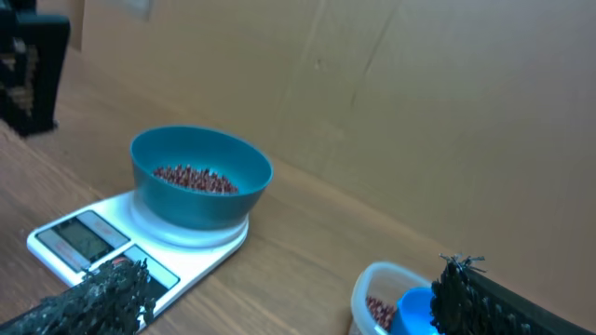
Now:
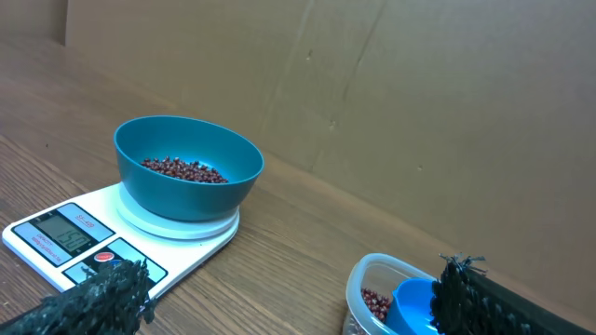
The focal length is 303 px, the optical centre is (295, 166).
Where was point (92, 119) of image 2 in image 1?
[108, 126]
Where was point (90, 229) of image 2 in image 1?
[107, 236]
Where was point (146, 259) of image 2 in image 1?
[158, 265]
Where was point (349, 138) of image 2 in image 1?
[357, 144]
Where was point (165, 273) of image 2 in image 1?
[177, 279]
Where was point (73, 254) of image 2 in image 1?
[91, 260]
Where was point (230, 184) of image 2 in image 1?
[240, 195]
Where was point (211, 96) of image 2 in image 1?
[222, 102]
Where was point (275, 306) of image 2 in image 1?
[282, 313]
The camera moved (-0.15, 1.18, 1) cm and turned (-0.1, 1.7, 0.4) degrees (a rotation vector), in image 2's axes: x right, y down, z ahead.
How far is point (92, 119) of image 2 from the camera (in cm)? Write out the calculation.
Same point in image 1: (108, 126)
Lens distortion: small
Corrected for the turn = (108, 126) rotated by (0.1, -1.7, -0.4) degrees = (95, 126)
Parallax in y = 126 - 119 = 7 px, too small to triangulate
Estimated depth ≈ 54.2 cm
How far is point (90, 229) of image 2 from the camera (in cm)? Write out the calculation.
Same point in image 1: (107, 236)
Lens distortion: small
Corrected for the turn = (107, 236) rotated by (0.1, -1.7, -0.4) degrees = (95, 238)
Parallax in y = 238 - 229 = 9 px, too small to triangulate
Estimated depth ≈ 29.9 cm
